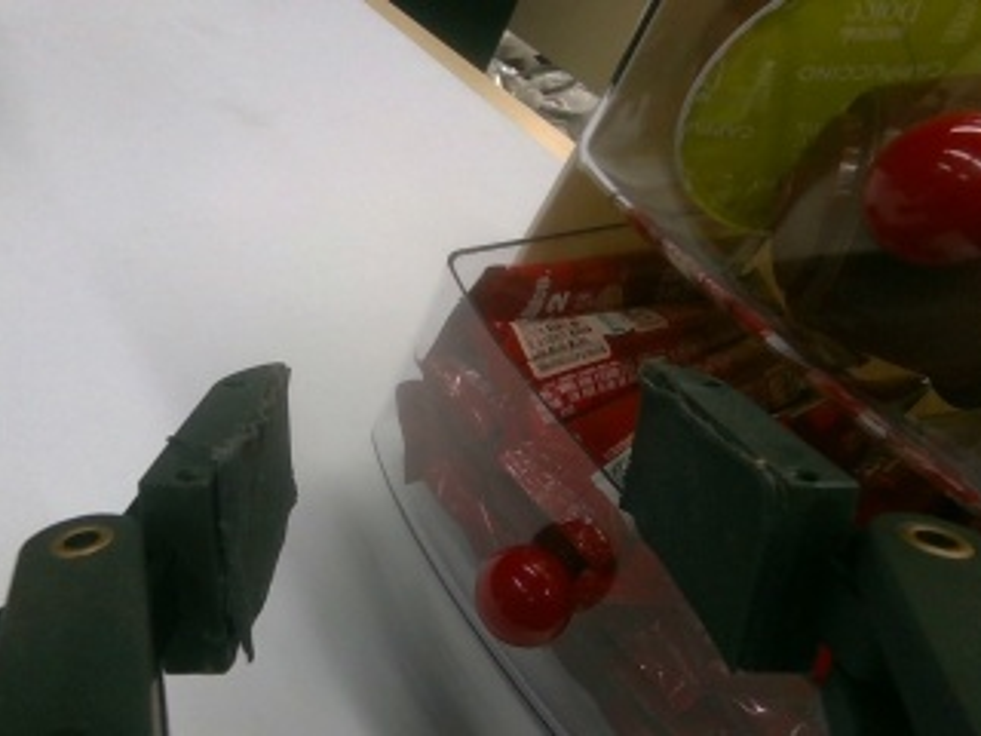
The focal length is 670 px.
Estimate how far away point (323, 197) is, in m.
0.291
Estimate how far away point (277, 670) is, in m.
0.151
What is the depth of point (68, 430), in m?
0.175
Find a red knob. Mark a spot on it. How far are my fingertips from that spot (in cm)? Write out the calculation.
Where the fingertips would meet: at (453, 406), depth: about 11.2 cm
Red knob: at (958, 179), depth: about 7.4 cm
Forward = object depth - fingertip depth = 7.4 - 11.2 = -3.8 cm
Right of the fingertips: about 5.4 cm
Down from the fingertips: about -2.8 cm
Total distance = sqrt(forward^2 + right^2 + down^2) = sqrt((-3.8)^2 + 5.4^2 + (-2.8)^2) = 7.2 cm
